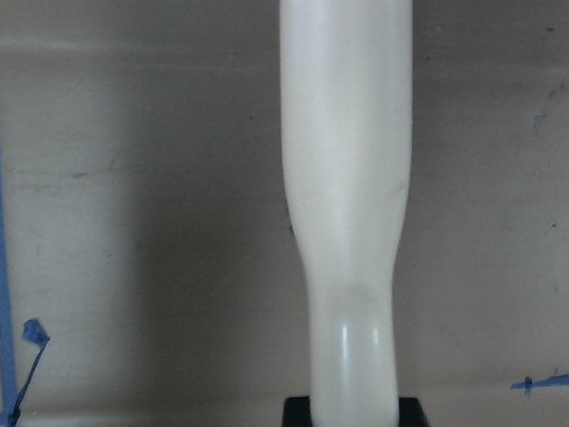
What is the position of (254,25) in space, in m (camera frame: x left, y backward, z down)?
(0.019, -0.357, -0.122)

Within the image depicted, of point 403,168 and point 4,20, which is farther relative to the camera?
point 4,20

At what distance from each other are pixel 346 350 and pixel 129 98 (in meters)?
0.27

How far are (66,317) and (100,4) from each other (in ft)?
0.67

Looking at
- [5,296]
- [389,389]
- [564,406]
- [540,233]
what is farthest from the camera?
[564,406]

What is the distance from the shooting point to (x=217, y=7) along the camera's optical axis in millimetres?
353

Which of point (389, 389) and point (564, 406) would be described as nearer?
point (389, 389)

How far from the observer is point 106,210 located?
36.5 cm

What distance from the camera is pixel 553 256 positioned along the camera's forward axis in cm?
41.2

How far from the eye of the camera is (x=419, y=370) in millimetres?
413

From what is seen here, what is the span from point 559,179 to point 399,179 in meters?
0.31

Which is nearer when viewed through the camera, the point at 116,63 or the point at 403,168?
the point at 403,168

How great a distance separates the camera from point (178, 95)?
0.36 meters

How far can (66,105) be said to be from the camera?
352mm

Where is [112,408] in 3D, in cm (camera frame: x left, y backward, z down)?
(12.3, -38.8, 14.0)

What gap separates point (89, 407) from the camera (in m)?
0.39

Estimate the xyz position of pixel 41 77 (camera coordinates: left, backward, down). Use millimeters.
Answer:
(150, -348, -84)

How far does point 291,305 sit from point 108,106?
0.598 ft

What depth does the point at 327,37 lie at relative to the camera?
0.469 ft

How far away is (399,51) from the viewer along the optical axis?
14.7 centimetres

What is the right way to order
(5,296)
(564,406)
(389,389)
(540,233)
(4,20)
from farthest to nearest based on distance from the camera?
(564,406) > (540,233) > (5,296) > (4,20) > (389,389)

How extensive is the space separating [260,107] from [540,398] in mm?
327
